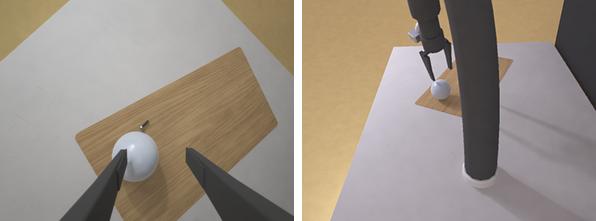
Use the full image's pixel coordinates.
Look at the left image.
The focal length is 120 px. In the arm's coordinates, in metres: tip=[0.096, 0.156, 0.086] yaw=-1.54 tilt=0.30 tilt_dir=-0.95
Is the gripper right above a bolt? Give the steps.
Bolt: at (143, 124)
Where the gripper would land: (150, 150)
Gap right in the image ≈ 0.005 m, after correcting for the viewing angle (in raw pixels, the point is left of the landing spot)
Gap up in the image ≈ 0.030 m
Image right, in the arm's axes = (cos(yaw), sin(yaw)) = (cos(-1.54), sin(-1.54)) = (0.031, -1.000)
Image up, in the arm's axes = (-sin(yaw), cos(yaw)) = (1.000, 0.031)
Move = gap right × image right + gap up × image up = 0.005 × (0.031, -1.000) + 0.030 × (1.000, 0.031) = (0.030, -0.004) m
Goal = tip + move = (0.096, 0.156) + (0.030, -0.004) = (0.126, 0.152) m
Length of the move = √(0.030² + (-0.004)²) = 0.030 m
Lined up (within 0.02 m)? 0.030 ≥ 0.02, so no
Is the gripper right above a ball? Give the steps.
Ball: at (138, 155)
Where the gripper would land: (150, 150)
Gap right in the image ≈ -0.017 m
Gap up in the image ≈ -0.002 m
Image right, in the arm's axes = (cos(yaw), sin(yaw)) = (cos(-1.54), sin(-1.54)) = (0.031, -1.000)
Image up, in the arm's axes = (-sin(yaw), cos(yaw)) = (1.000, 0.031)
Move = gap right × image right + gap up × image up = -0.017 × (0.031, -1.000) + (-0.002) × (1.000, 0.031) = (-0.003, 0.017) m
Goal = tip + move = (0.096, 0.156) + (-0.003, 0.017) = (0.093, 0.173) m
Length of the move = √((-0.003)² + 0.017²) = 0.017 m
Lined up (within 0.02 m)? 0.017 < 0.02, so yes
